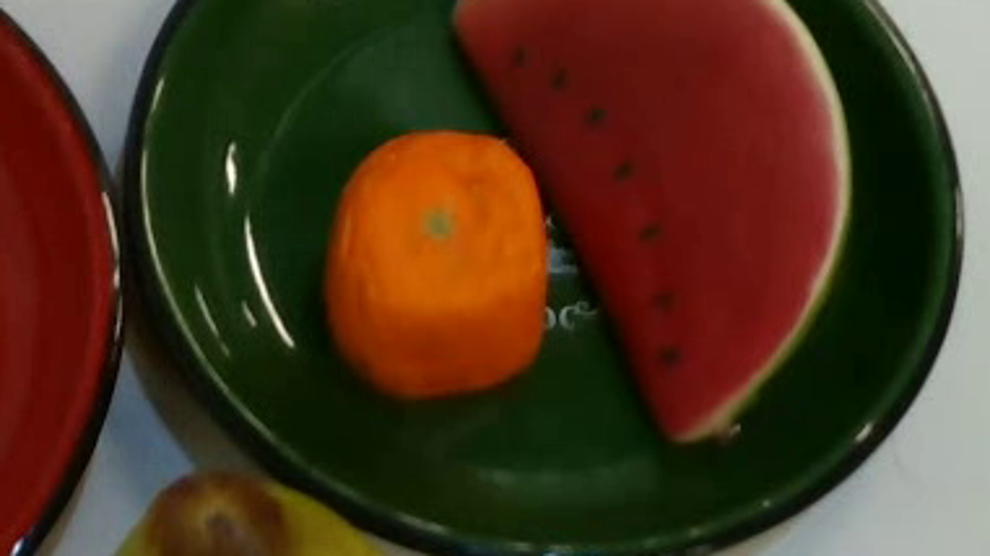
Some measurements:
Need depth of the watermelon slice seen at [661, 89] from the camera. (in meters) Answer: About 0.426 m.
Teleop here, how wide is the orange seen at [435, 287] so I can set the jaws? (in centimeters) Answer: Around 5.5 cm, I'd say.
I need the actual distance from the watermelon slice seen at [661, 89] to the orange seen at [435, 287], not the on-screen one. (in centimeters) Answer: My estimate is 9.2 cm.
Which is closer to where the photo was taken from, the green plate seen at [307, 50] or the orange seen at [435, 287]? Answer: The orange is closest.
